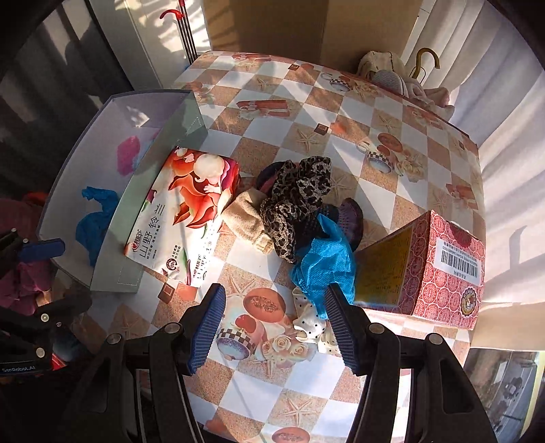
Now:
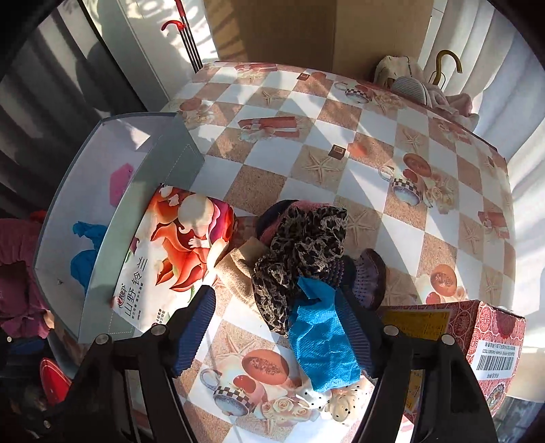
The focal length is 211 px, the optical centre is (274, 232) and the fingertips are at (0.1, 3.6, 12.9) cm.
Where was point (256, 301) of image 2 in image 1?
[270, 230]
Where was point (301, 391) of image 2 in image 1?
[299, 321]
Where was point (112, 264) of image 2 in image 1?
[127, 216]
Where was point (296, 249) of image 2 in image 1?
[295, 188]
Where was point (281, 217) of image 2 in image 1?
[278, 170]
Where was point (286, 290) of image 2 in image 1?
[293, 219]
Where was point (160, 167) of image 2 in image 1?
[176, 133]
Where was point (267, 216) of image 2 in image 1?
[265, 173]
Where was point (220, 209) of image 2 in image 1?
[229, 164]
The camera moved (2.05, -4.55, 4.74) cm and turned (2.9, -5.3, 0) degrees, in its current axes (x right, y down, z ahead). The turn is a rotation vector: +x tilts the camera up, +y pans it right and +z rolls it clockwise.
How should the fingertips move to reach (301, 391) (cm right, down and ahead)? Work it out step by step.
In image 1: (299, 321)
Lens distortion: too large to triangulate
Depth by eye ≈ 16.0 cm
Right of the camera ≈ 2.6 cm
Down from the camera ≈ 15.3 cm
From the fingertips = (right, down, depth) - fingertips = (2.6, 15.3, 16.0) - (0.1, 3.6, 12.9) = (2.5, 11.7, 3.1) cm
Is that point where the fingertips would close? no
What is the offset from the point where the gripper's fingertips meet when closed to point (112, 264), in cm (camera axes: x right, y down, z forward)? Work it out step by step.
In image 1: (127, 216)
Lens distortion: too large to triangulate
Depth by eye ≈ 16.9 cm
Right of the camera ≈ -16.8 cm
Down from the camera ≈ 3.3 cm
From the fingertips = (right, down, depth) - fingertips = (-16.8, 3.3, 16.9) - (0.1, 3.6, 12.9) = (-16.9, -0.3, 4.0) cm
Is that point where the fingertips would close? no
